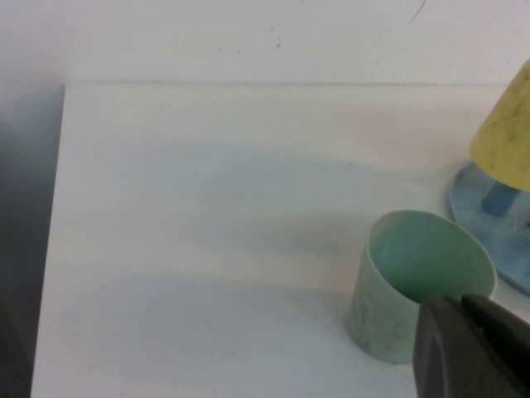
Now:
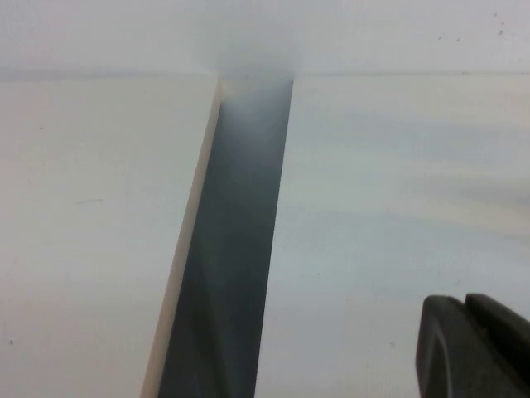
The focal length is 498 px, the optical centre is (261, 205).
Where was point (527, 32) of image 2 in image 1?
[301, 46]
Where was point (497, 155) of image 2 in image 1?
[270, 187]
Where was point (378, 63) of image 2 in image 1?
[160, 70]
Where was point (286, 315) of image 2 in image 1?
out of view
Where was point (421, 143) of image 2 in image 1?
[201, 175]
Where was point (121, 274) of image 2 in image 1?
out of view
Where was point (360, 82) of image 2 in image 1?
[142, 91]
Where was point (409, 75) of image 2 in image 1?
[193, 82]
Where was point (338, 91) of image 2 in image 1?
[117, 103]
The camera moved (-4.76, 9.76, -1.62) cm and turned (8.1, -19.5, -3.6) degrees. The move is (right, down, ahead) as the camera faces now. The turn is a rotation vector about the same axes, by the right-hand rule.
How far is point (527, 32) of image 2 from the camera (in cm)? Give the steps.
In image 1: (301, 46)
Lens distortion: small
Without the rotation = (301, 46) rotated by (-8.1, 19.5, 3.6) degrees = (488, 119)
Parallax in y = 119 - 32 = 87 px
Pixels from centre = 119 - 205 = -86 px
Depth = (focal length * move down - pixels from centre * move ahead) / parallax = (498 * 9.76 - (-86) * (-1.62)) / 87 = (4860.48 - 139.32) / 87 = 4721.16 / 87 = 54.3 cm
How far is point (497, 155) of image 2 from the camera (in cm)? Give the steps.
In image 1: (270, 187)
Lens distortion: small
Without the rotation = (270, 187) rotated by (-8.1, 19.5, 3.6) degrees = (447, 266)
Parallax in y = 266 - 155 = 111 px
Pixels from centre = 266 - 205 = 61 px
Depth = (focal length * move down - pixels from centre * move ahead) / parallax = (498 * 9.76 - 61 * (-1.62)) / 111 = (4860.48 - (-98.82)) / 111 = 4959.3 / 111 = 44.7 cm
